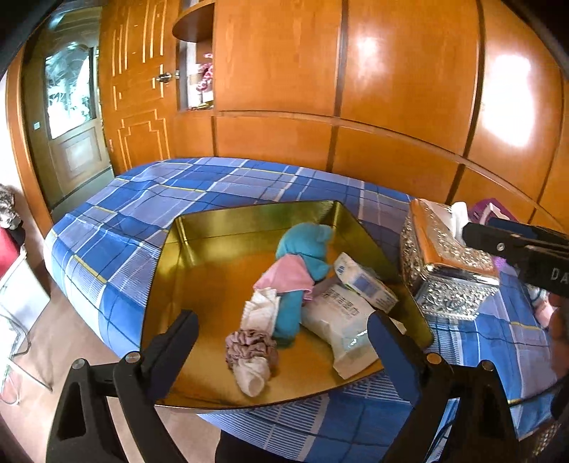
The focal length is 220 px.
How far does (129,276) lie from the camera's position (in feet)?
0.911

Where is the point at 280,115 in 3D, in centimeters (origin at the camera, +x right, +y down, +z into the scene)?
(-0.6, -38.1, 54.2)

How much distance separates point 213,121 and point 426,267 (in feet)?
2.351

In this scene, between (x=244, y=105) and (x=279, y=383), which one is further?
(x=244, y=105)

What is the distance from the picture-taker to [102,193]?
0.515m

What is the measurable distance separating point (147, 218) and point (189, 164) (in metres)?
0.324

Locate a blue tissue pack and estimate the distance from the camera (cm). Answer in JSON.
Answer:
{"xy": [365, 283], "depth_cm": 21.0}

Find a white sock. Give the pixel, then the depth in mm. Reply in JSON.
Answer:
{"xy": [260, 312], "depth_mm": 205}

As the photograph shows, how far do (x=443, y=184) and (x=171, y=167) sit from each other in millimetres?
855

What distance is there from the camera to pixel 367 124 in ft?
1.577

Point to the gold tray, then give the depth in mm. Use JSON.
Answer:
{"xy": [249, 228], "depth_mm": 363}

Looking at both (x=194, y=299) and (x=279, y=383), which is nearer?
(x=279, y=383)

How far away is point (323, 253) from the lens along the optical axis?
26.7 cm

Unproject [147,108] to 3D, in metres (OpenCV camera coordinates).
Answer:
(-0.873, -0.902, 0.994)

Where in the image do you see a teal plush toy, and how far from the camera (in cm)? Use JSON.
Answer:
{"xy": [302, 246], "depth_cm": 26.4}

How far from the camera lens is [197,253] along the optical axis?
32.8 cm

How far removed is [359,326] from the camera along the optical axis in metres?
0.192

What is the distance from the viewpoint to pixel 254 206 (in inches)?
13.54

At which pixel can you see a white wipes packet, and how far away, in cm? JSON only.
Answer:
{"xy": [343, 322], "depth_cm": 19.8}

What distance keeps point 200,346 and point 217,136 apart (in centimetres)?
66.1

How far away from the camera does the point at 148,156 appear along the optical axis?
1230 mm

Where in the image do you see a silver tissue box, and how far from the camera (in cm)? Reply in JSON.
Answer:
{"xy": [445, 271], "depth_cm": 18.5}
